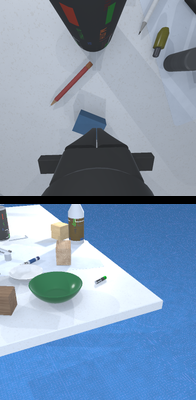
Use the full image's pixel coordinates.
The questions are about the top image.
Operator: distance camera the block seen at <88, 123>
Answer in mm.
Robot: about 162 millimeters
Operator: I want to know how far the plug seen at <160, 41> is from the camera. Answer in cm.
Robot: about 13.7 centimeters
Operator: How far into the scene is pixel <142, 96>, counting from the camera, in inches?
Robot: about 6.9 inches
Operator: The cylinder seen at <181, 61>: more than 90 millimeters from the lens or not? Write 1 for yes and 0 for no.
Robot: 1
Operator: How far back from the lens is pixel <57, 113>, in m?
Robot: about 0.181 meters
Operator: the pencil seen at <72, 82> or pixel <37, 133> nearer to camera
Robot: the pencil seen at <72, 82>
